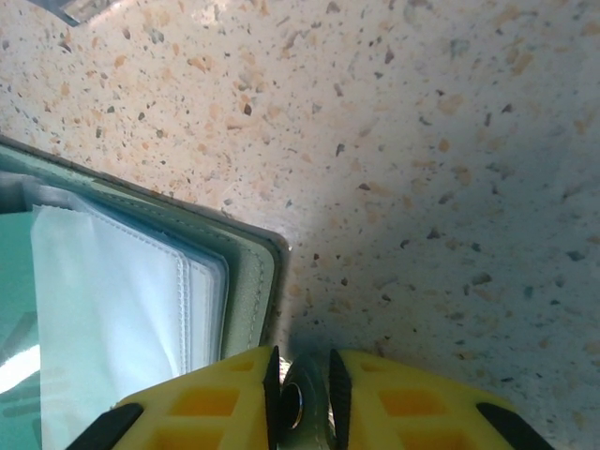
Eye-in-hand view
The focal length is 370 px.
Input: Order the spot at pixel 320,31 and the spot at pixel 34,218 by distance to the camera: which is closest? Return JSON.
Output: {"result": "spot at pixel 320,31"}
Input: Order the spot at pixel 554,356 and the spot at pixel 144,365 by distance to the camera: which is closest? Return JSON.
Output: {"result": "spot at pixel 554,356"}
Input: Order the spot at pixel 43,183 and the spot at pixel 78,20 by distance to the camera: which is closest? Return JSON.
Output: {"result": "spot at pixel 78,20"}
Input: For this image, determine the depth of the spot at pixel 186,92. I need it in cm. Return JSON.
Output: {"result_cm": 8.3}
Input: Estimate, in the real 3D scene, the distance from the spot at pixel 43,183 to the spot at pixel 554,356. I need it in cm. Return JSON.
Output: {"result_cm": 14.0}
